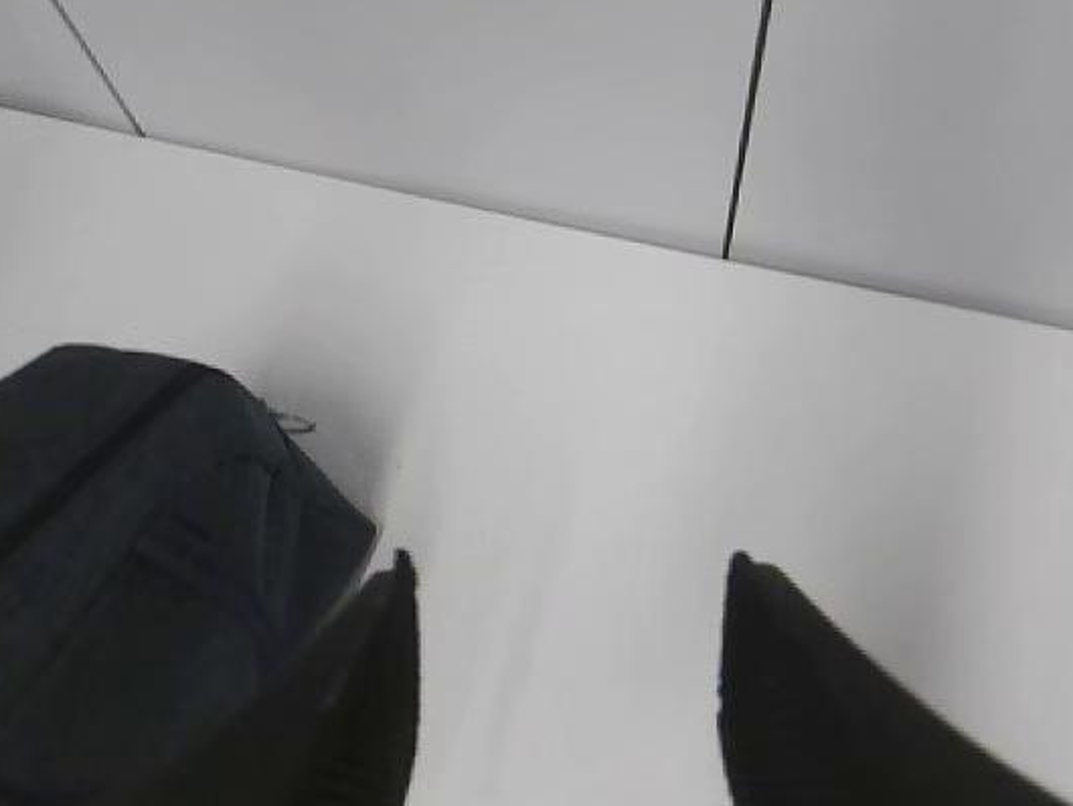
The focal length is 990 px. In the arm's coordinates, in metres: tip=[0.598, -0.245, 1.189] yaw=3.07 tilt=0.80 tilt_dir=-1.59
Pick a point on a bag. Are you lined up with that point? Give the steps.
Bag: at (140, 547)
Where the gripper would land if lowered straight down: (605, 777)
Offset right in the image: about -0.173 m
Offset up in the image: about 0.080 m
Image right, in the arm's axes = (cos(yaw), sin(yaw)) = (cos(3.07), sin(3.07)) = (-0.997, 0.072)
Image up, in the arm's axes = (-sin(yaw), cos(yaw)) = (-0.072, -0.997)
Move = offset right * image right + offset up * image up = -0.173 * (-0.997, 0.072) + 0.080 * (-0.072, -0.997) = (0.167, -0.092) m
Goal = tip + move = (0.598, -0.245) + (0.167, -0.092) = (0.765, -0.337) m
Length of the move = sqrt(0.167^2 + (-0.092)^2) = 0.191 m
Lined up (within 0.02 m)? 0.191 >= 0.02, so no
